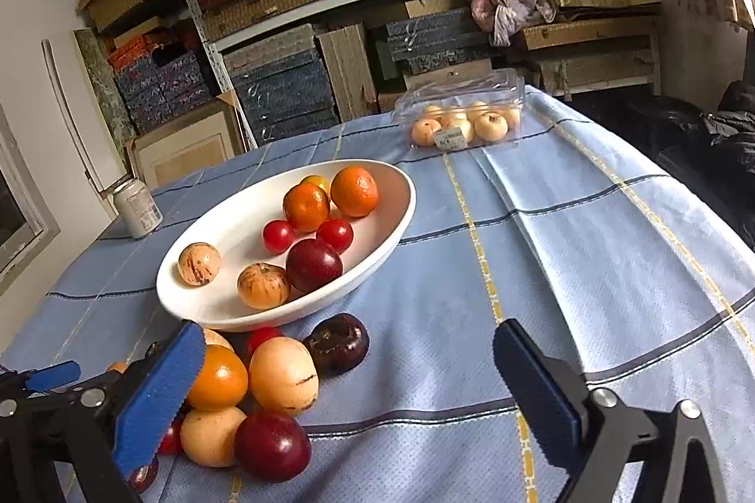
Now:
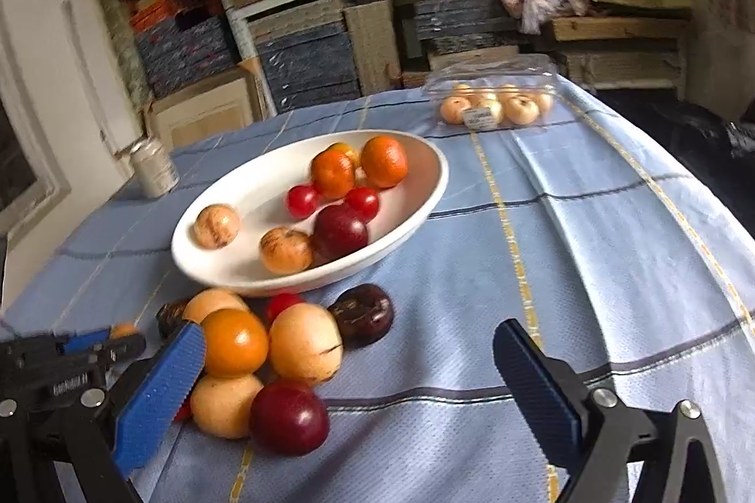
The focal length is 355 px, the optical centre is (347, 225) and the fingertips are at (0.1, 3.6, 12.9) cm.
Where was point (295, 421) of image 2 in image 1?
[277, 449]
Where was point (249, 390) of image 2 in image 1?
[233, 422]
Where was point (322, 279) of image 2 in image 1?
[298, 312]
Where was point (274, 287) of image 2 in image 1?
[253, 322]
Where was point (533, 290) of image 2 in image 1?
[505, 307]
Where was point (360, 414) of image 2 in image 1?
[340, 439]
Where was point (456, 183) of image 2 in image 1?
[427, 207]
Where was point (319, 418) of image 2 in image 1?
[300, 445]
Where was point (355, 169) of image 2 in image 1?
[328, 201]
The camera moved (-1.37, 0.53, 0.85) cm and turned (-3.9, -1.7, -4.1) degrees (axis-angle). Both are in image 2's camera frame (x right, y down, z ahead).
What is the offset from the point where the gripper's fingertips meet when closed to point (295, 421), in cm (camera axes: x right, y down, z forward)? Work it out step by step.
In image 1: (277, 449)
Lens distortion: too large to triangulate
Depth by eye ≈ 14.2 cm
Right of the camera ≈ -2.4 cm
Down from the camera ≈ 9.0 cm
From the fingertips = (right, down, depth) - fingertips = (-2.4, 9.0, 14.2) - (0.1, 3.6, 12.9) = (-2.5, 5.4, 1.3) cm
Between the fingers? no
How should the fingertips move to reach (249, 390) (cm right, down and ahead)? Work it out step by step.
In image 1: (233, 422)
Lens distortion: too large to triangulate
Depth by eye ≈ 17.0 cm
Right of the camera ≈ -5.3 cm
Down from the camera ≈ 8.9 cm
From the fingertips = (right, down, depth) - fingertips = (-5.3, 8.9, 17.0) - (0.1, 3.6, 12.9) = (-5.4, 5.3, 4.1) cm
Between the fingers? no
